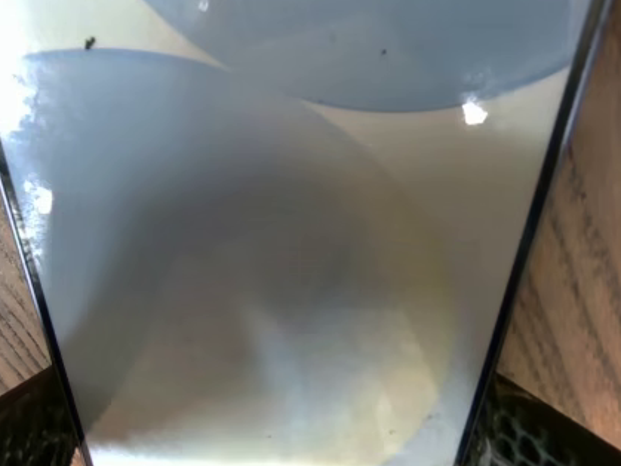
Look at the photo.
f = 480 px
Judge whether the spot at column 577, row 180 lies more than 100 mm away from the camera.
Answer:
No
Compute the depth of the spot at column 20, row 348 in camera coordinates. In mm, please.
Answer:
90
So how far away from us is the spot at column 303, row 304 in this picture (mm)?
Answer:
74
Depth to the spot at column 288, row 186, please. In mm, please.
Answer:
65
